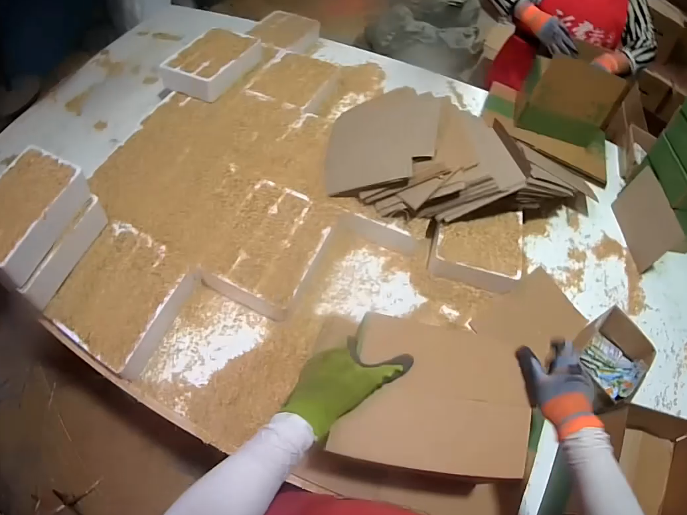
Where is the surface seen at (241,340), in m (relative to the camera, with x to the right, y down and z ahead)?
(-0.186, 0.156, 0.721)

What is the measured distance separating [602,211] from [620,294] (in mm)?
269

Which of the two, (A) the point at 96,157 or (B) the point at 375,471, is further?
(A) the point at 96,157

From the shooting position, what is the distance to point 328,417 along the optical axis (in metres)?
0.408

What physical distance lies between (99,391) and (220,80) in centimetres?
118.2

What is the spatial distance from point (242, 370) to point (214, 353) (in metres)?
0.064

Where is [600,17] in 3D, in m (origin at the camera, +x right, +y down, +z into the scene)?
(0.799, -0.709, 0.907)

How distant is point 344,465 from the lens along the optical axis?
0.579m

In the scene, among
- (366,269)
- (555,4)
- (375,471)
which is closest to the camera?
(375,471)

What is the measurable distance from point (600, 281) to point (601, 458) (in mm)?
648

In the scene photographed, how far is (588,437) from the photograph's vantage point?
14.64 inches

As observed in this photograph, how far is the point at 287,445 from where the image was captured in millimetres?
385

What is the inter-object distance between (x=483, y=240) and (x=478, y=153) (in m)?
0.179

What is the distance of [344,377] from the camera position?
1.471 feet

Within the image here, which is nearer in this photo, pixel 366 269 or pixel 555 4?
pixel 366 269

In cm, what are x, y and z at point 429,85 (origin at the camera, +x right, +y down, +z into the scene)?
(27.0, -53.5, 117.6)

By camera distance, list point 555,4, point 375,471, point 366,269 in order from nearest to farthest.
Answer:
1. point 375,471
2. point 366,269
3. point 555,4

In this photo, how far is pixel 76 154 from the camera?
2.928ft

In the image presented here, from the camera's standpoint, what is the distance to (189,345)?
0.704m

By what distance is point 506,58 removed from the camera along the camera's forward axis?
1.221 m

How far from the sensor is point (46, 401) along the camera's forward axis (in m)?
1.243

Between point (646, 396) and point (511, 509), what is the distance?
446 mm
